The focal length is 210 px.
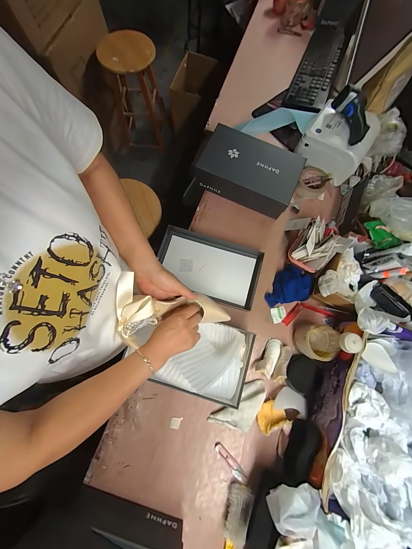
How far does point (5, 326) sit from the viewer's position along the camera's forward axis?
19.7 centimetres

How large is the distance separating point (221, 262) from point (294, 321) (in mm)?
274

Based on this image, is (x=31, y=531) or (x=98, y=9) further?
(x=98, y=9)

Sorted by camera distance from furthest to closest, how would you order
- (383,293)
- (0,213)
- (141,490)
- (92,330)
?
(383,293), (141,490), (92,330), (0,213)

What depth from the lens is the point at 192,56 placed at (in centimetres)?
120.5

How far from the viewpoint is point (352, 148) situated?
60.9 cm

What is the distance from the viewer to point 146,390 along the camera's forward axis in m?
0.56

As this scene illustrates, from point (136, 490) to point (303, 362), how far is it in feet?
1.70

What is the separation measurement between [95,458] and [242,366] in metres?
0.42

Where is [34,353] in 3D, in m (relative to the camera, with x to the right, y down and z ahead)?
(-0.179, 0.082, 0.222)

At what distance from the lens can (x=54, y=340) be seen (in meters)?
0.24

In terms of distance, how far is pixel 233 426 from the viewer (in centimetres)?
54.4

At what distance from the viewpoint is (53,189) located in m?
0.22

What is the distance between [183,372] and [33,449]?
252 millimetres

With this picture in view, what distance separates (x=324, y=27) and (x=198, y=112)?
63.7 cm

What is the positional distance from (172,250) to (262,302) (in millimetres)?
313

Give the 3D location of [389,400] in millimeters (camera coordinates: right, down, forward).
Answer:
(393, 270, 456)

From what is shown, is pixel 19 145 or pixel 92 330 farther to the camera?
pixel 92 330

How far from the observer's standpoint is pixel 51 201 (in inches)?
8.49

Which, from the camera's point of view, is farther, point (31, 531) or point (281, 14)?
point (281, 14)

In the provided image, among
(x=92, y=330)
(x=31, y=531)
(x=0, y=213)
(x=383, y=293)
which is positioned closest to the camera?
(x=0, y=213)

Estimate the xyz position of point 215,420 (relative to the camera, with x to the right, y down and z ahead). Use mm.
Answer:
(25, 376, 547)

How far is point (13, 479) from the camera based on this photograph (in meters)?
0.25
